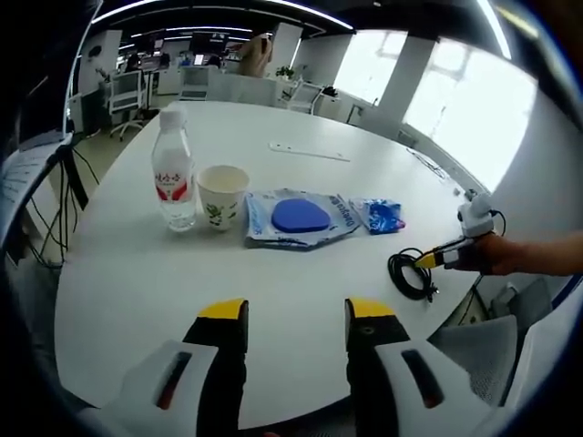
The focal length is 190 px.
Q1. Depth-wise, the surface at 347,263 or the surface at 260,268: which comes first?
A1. surface at 260,268

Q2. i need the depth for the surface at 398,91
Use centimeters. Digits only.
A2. 234.7

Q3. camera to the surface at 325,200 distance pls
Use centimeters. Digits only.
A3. 39.4

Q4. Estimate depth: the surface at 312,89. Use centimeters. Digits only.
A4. 222.1

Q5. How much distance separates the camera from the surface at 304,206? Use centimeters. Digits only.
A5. 35.8

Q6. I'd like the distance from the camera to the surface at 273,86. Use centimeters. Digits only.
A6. 101.4

